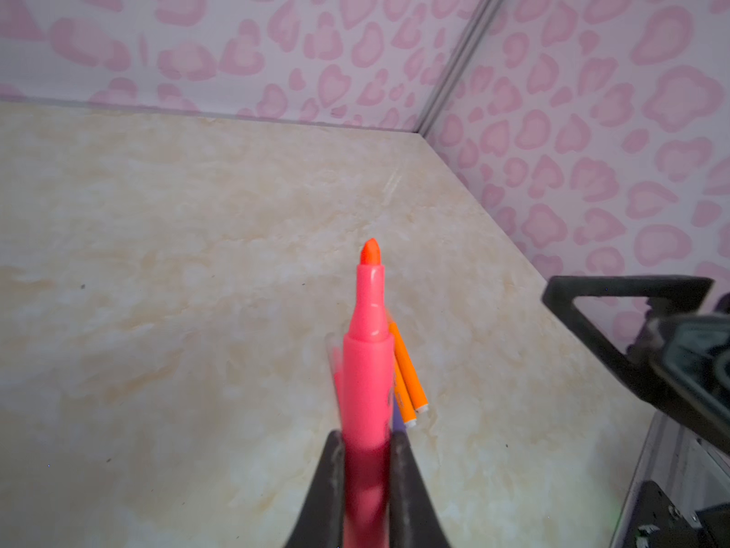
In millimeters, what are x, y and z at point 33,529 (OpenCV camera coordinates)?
(-199, 144, 184)

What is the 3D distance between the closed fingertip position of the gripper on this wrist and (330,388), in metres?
0.225

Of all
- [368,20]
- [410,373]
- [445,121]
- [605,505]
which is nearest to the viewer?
[410,373]

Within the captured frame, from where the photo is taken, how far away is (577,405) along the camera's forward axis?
446mm

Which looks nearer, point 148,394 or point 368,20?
point 148,394

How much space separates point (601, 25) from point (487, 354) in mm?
565

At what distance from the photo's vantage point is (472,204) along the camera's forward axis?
675 mm

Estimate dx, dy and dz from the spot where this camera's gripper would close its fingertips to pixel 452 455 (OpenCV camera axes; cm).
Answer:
(9.3, 12.8, 22.8)

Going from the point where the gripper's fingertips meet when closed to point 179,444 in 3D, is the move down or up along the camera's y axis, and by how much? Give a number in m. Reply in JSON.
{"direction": "down", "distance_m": 0.071}

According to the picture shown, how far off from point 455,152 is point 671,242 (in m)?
0.455

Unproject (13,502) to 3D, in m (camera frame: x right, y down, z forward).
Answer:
(-0.215, 0.130, 0.187)

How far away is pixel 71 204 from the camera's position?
306mm

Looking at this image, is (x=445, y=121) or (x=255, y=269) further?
(x=445, y=121)

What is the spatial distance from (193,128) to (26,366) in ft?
1.116

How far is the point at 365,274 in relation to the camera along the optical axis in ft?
0.282

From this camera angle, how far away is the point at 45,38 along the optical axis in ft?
1.145

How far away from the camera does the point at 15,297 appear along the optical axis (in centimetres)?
24.4

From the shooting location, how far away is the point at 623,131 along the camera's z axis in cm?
53.3

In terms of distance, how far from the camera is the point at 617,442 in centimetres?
43.8

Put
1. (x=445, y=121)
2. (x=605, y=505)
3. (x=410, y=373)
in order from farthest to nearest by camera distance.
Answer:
(x=445, y=121)
(x=605, y=505)
(x=410, y=373)

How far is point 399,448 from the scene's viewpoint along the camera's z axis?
0.274ft

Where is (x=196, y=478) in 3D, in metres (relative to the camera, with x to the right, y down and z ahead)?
(-0.126, 0.142, 0.229)

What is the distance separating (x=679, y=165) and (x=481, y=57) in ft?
1.389

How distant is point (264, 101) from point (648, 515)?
0.782m

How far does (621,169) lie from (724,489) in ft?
1.622

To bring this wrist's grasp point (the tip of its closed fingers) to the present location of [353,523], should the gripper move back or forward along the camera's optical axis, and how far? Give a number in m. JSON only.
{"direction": "back", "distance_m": 0.031}

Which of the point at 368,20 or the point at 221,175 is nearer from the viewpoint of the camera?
the point at 221,175
